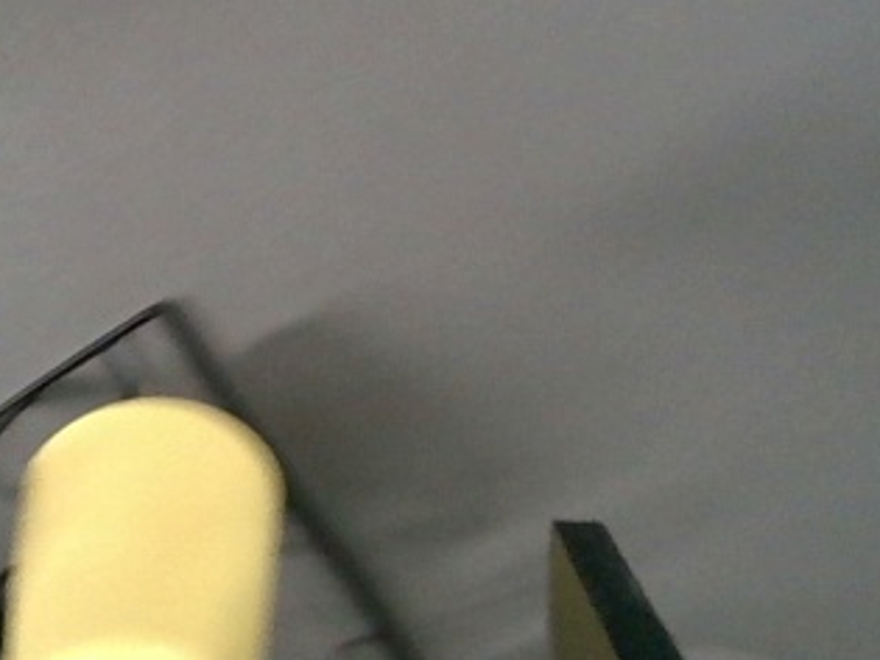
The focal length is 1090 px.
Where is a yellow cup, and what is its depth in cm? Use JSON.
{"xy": [132, 639], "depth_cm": 24.6}
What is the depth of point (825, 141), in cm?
36.0
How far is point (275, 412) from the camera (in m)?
0.394
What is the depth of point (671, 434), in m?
0.380
